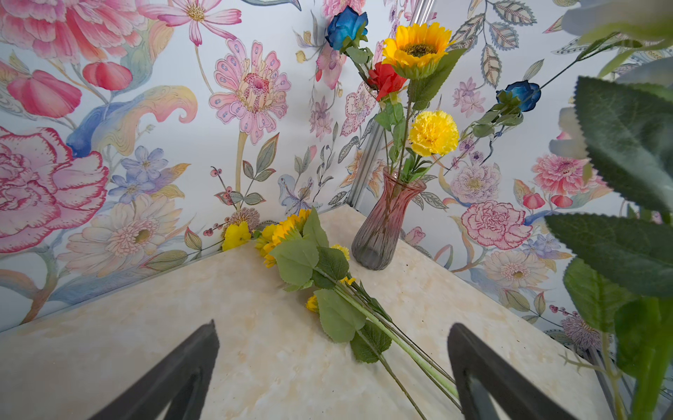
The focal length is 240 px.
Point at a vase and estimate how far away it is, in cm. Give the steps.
Pixel: (375, 242)
Edges: (366, 267), (403, 183)
Apparent span = √((403 − 366)² + (267 − 183)²) = 92 px
Physical span ≈ 20.7 cm
Distance from the camera = focal length × physical span / apparent span = 240 × 20.7 / 92 = 54.0 cm
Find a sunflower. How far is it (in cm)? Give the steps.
Pixel: (414, 53)
Edges: (398, 73), (429, 25)
Apparent span = √((429 − 398)² + (73 − 25)²) = 57 px
Physical span ≈ 7.6 cm
Distance from the camera = focal length × physical span / apparent span = 240 × 7.6 / 57 = 32.0 cm
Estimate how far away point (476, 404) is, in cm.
8.0
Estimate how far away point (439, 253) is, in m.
0.766
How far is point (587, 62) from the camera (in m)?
0.512
